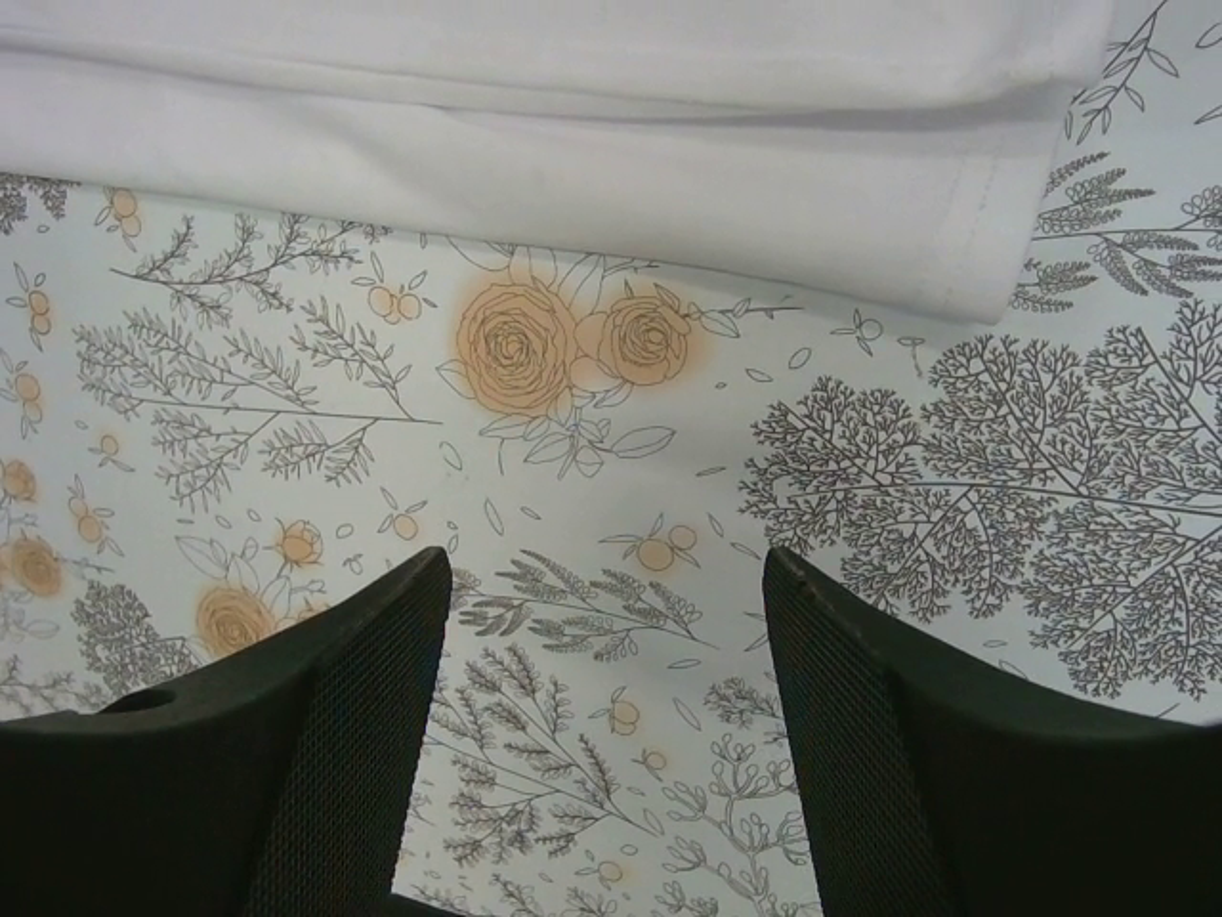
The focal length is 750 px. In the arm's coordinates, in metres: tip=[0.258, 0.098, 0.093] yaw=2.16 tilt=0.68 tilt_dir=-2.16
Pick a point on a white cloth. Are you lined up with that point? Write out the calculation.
White cloth: pixel (871, 138)
Where the gripper would land, going straight down: (689, 464)
Gap right in the picture ~ 0.045 m
Gap up in the picture ~ 0.089 m
Picture right, in the arm's axes = (cos(yaw), sin(yaw)) = (cos(2.16), sin(2.16)) = (-0.556, 0.831)
Picture up, in the arm's axes = (-sin(yaw), cos(yaw)) = (-0.831, -0.556)
Move = gap right * picture right + gap up * picture up = 0.045 * (-0.556, 0.831) + 0.089 * (-0.831, -0.556) = (-0.099, -0.012) m
New position = tip + move = (0.258, 0.098) + (-0.099, -0.012) = (0.159, 0.086) m
Length of the move = sqrt((-0.099)**2 + (-0.012)**2) = 0.100 m
Lined up (within 0.02 m)? 0.100 >= 0.02, so no
